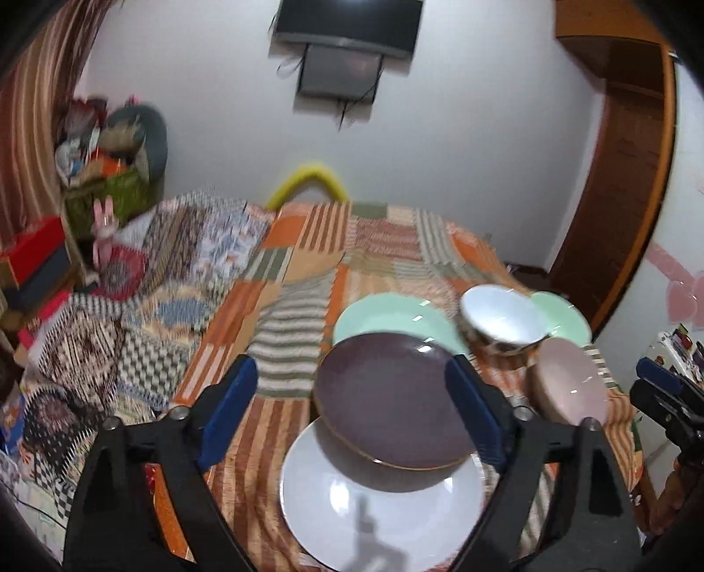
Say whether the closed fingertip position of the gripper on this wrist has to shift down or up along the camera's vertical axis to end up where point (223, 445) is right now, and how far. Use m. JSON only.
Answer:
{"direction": "down", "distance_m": 0.018}

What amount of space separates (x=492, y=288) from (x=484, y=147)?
1.480 metres

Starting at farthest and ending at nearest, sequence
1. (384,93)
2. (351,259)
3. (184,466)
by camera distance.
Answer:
(384,93) → (351,259) → (184,466)

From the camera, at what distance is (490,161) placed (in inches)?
58.58

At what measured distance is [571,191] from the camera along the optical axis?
1.684 meters

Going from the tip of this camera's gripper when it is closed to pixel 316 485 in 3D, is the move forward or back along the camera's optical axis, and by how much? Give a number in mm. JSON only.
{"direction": "forward", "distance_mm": 65}

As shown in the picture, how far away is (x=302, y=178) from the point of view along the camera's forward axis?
139.5 centimetres

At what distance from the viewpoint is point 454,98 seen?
1233 millimetres

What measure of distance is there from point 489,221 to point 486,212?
84 millimetres

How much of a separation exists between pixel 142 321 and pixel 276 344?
0.338m

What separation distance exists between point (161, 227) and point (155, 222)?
28mm

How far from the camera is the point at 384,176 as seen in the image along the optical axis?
4.877 ft

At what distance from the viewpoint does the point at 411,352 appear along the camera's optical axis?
0.999 ft

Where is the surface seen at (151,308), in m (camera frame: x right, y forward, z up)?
(-0.443, 0.471, -0.052)

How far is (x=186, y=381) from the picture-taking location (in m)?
0.321

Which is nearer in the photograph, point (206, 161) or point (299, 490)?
point (299, 490)

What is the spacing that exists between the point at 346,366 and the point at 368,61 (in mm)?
1425

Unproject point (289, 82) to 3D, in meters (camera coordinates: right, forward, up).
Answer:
(-0.331, 1.095, 1.056)

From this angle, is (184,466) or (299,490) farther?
(299,490)

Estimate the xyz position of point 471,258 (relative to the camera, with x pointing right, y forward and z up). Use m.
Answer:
(0.327, 0.693, 0.073)

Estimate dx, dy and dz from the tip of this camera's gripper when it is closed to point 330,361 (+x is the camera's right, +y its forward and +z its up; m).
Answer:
(-0.023, 0.143, -0.046)

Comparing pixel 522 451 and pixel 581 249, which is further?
pixel 581 249

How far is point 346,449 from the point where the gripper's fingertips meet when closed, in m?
0.168

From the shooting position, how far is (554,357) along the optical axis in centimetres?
30.7

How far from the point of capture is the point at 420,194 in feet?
5.181

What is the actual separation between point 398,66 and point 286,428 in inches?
63.83

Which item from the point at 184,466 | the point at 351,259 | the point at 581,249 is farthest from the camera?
the point at 581,249
